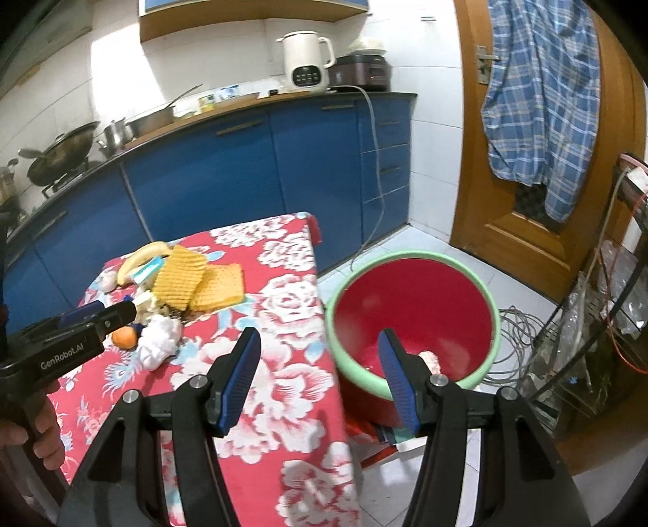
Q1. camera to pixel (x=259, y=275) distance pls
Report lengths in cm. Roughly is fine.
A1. Around 37cm

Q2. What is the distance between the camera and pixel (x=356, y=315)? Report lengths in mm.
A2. Around 425mm

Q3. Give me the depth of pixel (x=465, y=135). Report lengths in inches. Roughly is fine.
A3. Around 34in

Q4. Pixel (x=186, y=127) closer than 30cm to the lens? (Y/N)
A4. N

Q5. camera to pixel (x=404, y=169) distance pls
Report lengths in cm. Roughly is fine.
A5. Around 120cm

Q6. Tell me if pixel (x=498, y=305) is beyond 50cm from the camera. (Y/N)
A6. Y

